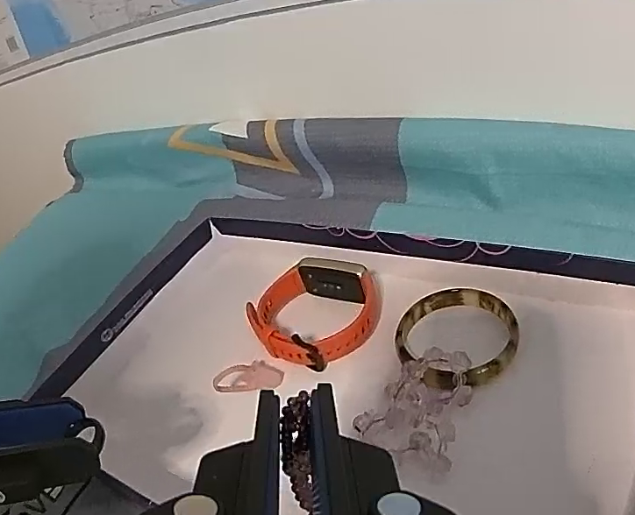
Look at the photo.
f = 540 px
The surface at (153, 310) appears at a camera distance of 33cm.
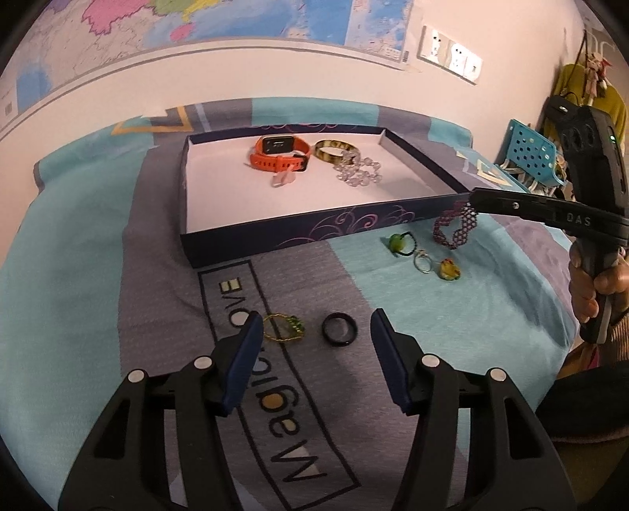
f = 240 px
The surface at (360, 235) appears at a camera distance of 20cm.
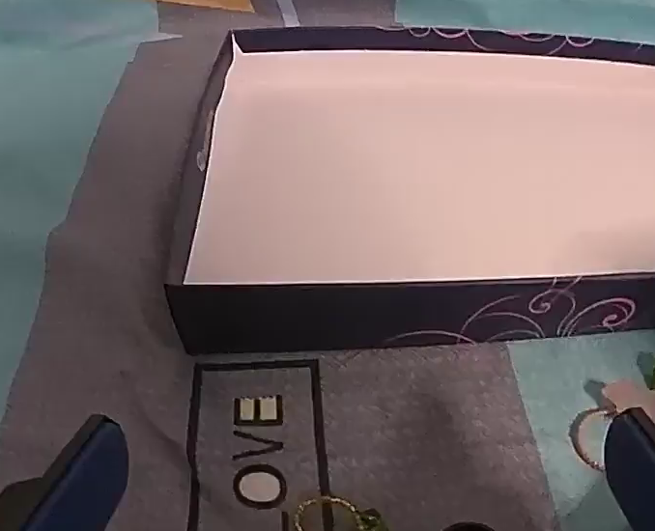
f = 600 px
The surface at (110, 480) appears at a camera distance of 10cm.
